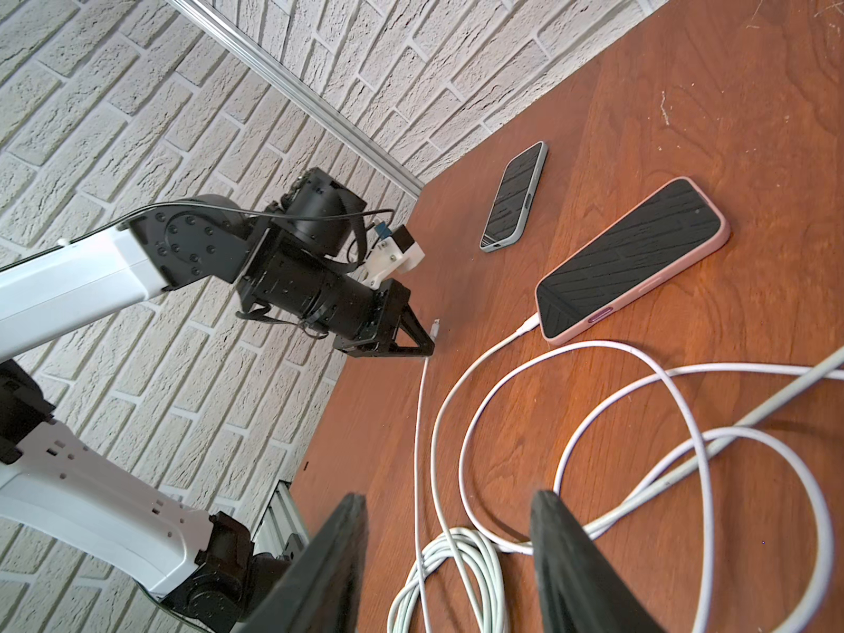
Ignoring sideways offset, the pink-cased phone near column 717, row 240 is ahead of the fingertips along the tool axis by 17.1 centimeters.
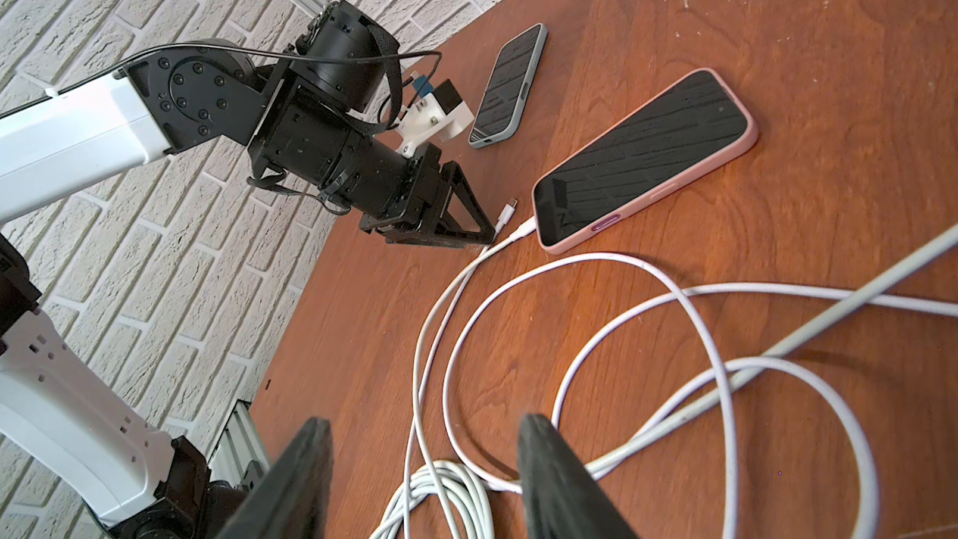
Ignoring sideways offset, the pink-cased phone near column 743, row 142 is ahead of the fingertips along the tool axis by 16.6 centimeters.
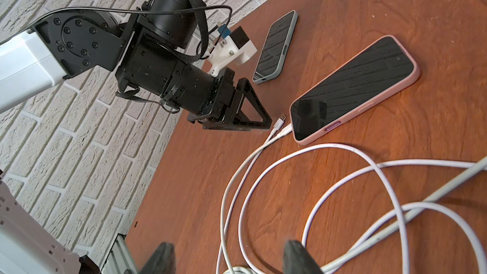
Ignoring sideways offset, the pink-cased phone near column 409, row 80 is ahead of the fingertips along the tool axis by 17.0 centimeters.
